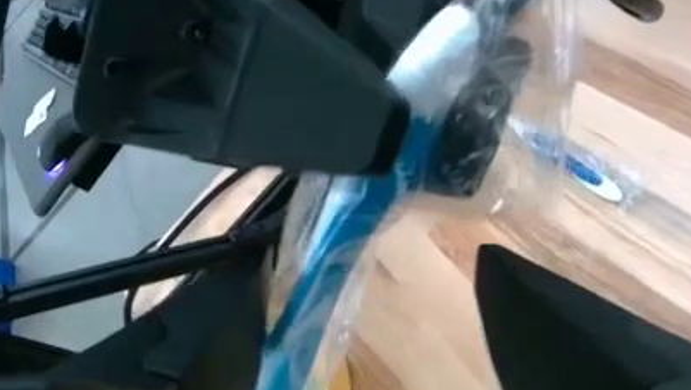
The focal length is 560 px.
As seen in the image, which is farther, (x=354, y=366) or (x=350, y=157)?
(x=354, y=366)

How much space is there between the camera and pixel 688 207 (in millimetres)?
366

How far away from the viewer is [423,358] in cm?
42.7

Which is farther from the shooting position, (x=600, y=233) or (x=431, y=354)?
(x=431, y=354)

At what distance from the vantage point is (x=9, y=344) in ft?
1.51

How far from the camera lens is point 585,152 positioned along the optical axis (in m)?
0.42

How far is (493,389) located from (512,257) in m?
0.32

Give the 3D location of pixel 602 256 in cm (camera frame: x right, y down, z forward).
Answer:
(17.2, 4.1, 38.3)

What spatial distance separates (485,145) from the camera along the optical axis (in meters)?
0.09

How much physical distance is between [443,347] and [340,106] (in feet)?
1.20

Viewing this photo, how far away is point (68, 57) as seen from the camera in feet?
0.43

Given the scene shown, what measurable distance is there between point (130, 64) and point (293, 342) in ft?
0.22

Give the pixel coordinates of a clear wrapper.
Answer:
(338, 228)

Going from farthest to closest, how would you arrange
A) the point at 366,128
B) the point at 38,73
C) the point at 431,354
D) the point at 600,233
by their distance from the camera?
the point at 38,73, the point at 431,354, the point at 600,233, the point at 366,128

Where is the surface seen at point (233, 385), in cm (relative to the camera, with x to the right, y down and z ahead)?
(-1.6, 2.7, 8.1)

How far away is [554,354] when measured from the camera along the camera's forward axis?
3.10 inches

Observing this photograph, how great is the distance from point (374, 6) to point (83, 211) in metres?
2.77

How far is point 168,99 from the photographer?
0.12 meters
